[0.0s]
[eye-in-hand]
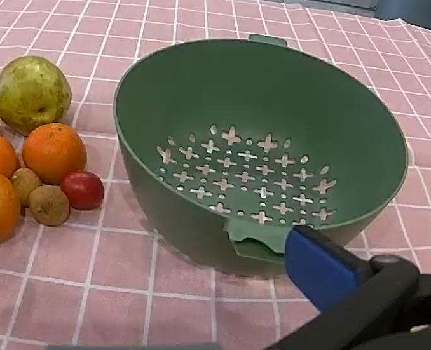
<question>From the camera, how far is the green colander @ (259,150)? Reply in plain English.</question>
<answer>Maybe 15.9 in.</answer>
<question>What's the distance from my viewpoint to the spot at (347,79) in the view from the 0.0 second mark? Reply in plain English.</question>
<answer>Somewhere near 13.7 in.</answer>
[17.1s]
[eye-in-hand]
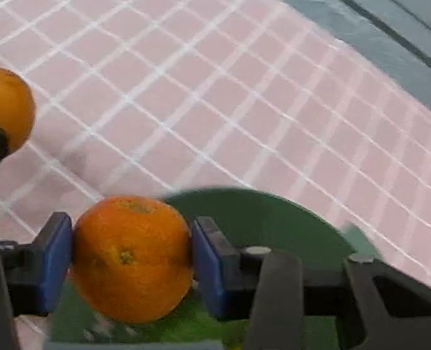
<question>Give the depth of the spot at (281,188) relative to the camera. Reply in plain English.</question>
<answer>It's 15.2 in away.</answer>
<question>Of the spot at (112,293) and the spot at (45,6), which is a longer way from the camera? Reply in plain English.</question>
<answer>The spot at (45,6), I'd say.</answer>
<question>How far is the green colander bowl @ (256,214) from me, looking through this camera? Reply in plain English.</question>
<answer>About 11.0 in.</answer>
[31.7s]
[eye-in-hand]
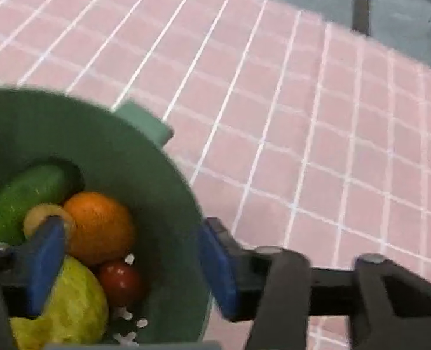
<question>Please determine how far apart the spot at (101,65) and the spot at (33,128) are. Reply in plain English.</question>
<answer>About 5.4 in.</answer>
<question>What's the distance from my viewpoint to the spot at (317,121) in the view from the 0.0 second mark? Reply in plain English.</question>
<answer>I'd estimate 14.9 in.</answer>
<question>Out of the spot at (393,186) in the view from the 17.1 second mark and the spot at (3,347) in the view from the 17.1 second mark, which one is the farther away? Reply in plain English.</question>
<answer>The farther one is the spot at (393,186) in the view from the 17.1 second mark.</answer>
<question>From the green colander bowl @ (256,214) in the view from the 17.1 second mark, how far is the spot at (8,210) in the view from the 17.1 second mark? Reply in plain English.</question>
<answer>~6.3 in</answer>
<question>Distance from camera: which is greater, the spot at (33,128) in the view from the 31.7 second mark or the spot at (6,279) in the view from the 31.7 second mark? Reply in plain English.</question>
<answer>It would be the spot at (33,128) in the view from the 31.7 second mark.</answer>
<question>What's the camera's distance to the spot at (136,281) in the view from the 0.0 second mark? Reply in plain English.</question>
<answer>It's about 11.5 in away.</answer>
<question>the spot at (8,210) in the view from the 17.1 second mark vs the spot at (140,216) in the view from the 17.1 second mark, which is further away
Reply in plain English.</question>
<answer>The farther one is the spot at (8,210) in the view from the 17.1 second mark.</answer>
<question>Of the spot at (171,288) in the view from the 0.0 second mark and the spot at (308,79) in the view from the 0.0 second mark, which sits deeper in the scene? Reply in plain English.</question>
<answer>Probably the spot at (308,79) in the view from the 0.0 second mark.</answer>
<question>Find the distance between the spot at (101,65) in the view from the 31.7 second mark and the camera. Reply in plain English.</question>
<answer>Looks like 14.7 in.</answer>
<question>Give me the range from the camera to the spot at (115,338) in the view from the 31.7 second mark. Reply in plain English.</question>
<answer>It's 9.9 in away.</answer>
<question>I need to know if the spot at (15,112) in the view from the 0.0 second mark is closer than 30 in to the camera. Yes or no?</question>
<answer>Yes</answer>
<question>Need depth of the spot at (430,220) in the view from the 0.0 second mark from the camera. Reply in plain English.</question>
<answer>Estimated at 14.5 in.</answer>
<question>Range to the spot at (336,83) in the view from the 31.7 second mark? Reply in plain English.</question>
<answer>About 17.1 in from the camera.</answer>
